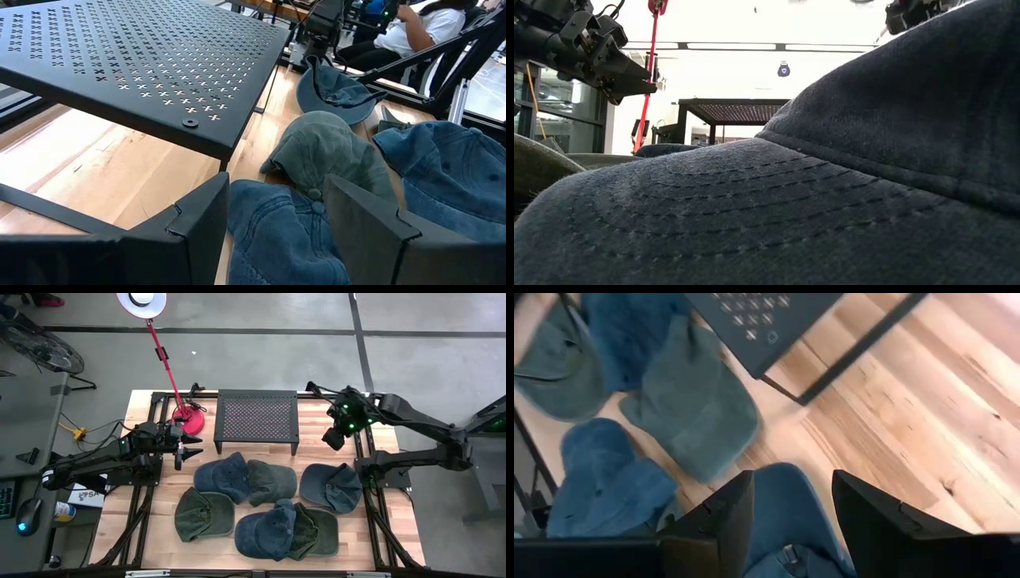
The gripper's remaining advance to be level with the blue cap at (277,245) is 85 mm.
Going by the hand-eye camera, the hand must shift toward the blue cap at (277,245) down.
